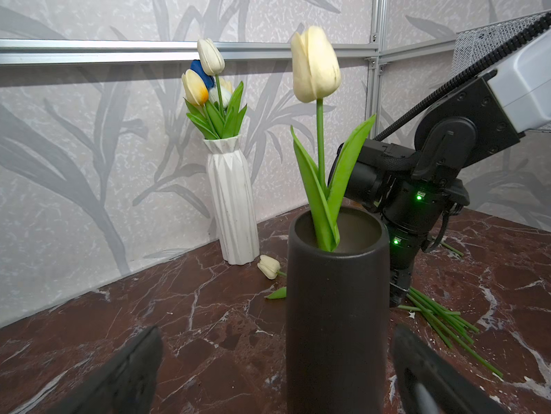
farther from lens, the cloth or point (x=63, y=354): not in this picture
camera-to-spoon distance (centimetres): spoon not visible
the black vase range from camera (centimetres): 15
